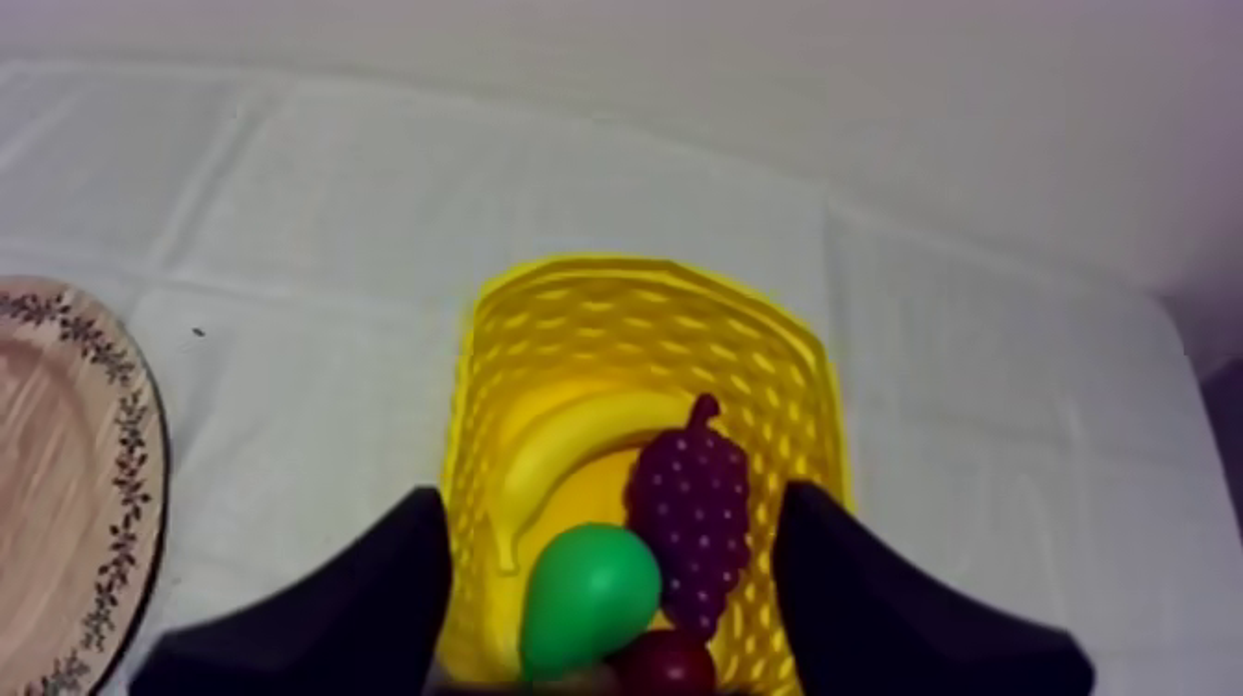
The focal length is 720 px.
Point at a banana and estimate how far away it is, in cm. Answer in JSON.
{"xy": [563, 445], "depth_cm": 35.8}
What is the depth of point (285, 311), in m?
0.39
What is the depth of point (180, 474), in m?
0.32
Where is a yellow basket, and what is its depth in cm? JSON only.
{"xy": [553, 297], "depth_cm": 34.1}
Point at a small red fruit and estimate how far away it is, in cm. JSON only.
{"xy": [666, 663], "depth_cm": 27.9}
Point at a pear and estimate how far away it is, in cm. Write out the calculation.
Location: (589, 591)
Edge pixels: (524, 603), (659, 603)
Size in pixels = 659 - 524 = 135 px
Real size ≈ 5.8 cm
Depth = focal length · real size / size in pixels = 720 · 5.8 / 135 = 30.9 cm
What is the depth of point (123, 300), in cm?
36.0
